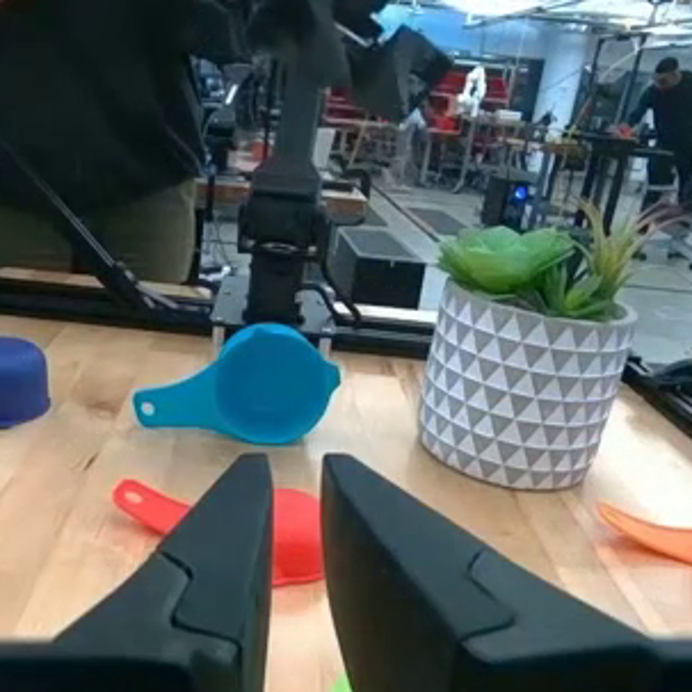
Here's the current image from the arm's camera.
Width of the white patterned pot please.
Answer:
0.124 meters
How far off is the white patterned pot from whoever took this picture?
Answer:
0.489 meters
